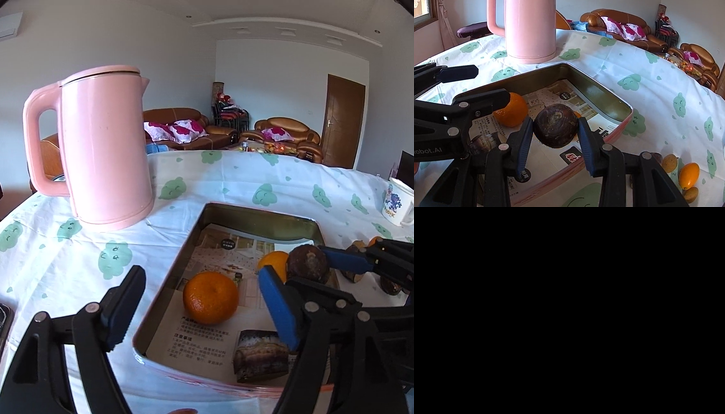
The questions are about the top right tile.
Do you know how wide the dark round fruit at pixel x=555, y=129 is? 0.038 m
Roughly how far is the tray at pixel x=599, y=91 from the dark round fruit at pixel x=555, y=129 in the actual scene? 0.116 m
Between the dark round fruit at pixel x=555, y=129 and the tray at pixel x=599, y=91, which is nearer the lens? The dark round fruit
